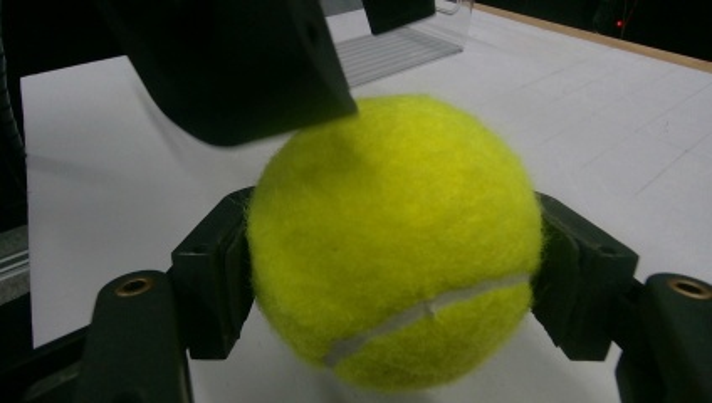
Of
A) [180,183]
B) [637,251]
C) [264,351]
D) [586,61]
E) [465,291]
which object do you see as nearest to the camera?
[465,291]

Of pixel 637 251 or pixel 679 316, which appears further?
pixel 637 251

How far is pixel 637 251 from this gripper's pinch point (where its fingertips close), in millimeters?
136

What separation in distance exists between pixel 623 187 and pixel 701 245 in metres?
0.04

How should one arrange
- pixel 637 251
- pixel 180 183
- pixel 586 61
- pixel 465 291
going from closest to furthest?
pixel 465 291 < pixel 637 251 < pixel 180 183 < pixel 586 61

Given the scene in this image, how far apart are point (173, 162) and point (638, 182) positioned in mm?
273

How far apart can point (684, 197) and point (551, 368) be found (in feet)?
0.47

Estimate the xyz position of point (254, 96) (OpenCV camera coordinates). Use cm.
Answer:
(-1.2, -1.2, 4.3)

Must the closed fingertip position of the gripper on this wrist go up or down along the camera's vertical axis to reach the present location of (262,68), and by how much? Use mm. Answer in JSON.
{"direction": "up", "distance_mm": 21}

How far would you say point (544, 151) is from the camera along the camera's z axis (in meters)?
0.23

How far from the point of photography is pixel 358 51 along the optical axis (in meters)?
0.36

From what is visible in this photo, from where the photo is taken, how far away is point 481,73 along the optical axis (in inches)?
12.66

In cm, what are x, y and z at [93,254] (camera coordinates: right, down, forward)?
(-12.1, 2.5, 16.7)

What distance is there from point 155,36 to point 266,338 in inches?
4.73

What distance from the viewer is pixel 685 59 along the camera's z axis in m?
0.35

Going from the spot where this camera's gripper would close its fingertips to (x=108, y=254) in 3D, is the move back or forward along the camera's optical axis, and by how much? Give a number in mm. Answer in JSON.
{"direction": "forward", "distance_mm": 55}

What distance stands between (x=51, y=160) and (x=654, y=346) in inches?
11.44

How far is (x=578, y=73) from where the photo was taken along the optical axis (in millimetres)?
323

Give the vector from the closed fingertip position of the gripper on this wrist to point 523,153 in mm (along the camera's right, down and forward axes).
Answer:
(97, -36, 117)

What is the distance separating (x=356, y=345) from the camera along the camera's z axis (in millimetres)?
52

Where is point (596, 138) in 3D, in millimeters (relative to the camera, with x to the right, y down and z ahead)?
(161, -42, 241)

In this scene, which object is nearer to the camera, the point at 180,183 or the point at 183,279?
the point at 183,279

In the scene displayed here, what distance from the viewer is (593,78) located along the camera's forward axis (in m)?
0.31

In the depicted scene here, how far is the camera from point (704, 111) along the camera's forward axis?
268 mm

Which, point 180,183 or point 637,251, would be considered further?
point 180,183

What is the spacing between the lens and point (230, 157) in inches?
8.89
